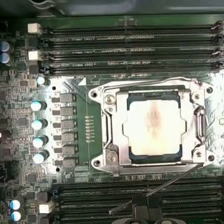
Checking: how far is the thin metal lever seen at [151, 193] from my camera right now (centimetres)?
The distance from the camera to the thin metal lever seen at [151, 193] is 21 centimetres.
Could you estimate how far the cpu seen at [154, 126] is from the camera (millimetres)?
The cpu seen at [154, 126] appears at a camera distance of 198 millimetres.
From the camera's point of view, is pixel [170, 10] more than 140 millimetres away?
Yep.
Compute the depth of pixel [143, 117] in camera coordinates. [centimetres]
The camera sees pixel [143, 117] at a depth of 20 centimetres.
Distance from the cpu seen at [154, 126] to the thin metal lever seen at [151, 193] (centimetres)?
distance from the thin metal lever seen at [151, 193] to the cpu seen at [154, 126] is roughly 6 centimetres
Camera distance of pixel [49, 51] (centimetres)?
Looking through the camera, pixel [49, 51] is about 20 centimetres away.
